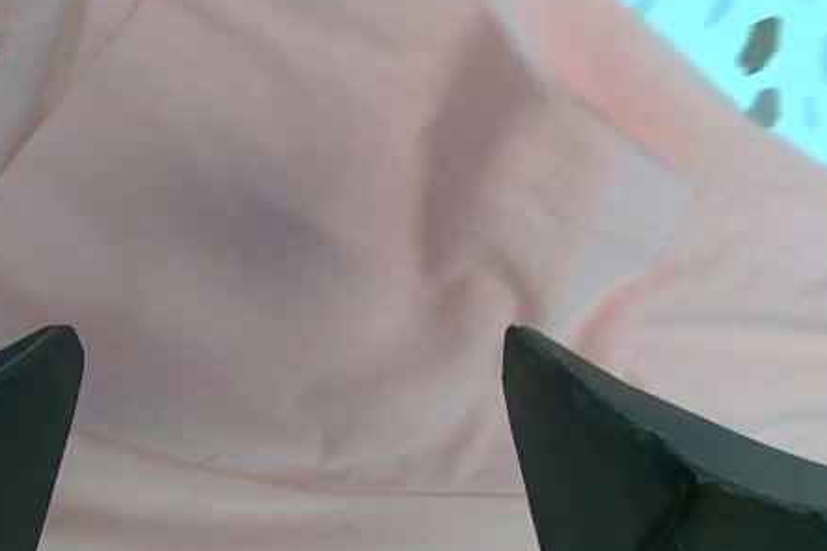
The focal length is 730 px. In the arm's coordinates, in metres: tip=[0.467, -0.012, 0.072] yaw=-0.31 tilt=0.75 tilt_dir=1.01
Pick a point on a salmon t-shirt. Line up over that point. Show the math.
Salmon t-shirt: at (302, 127)
Where the gripper would land: (249, 283)
Error right in the picture ≈ 0.014 m
Error up in the picture ≈ 0.043 m
Picture right, in the arm's axes = (cos(yaw), sin(yaw)) = (cos(-0.31), sin(-0.31)) = (0.952, -0.305)
Picture up, in the arm's axes = (-sin(yaw), cos(yaw)) = (0.305, 0.952)
Move = error right · picture right + error up · picture up = 0.014 · (0.952, -0.305) + 0.043 · (0.305, 0.952) = (0.026, 0.037) m
New position = tip + move = (0.467, -0.012) + (0.026, 0.037) = (0.493, 0.025) m
Length of the move = √(0.026² + 0.037²) = 0.045 m
Already lined up (within 0.02 m)? 0.045 ≥ 0.02, so no
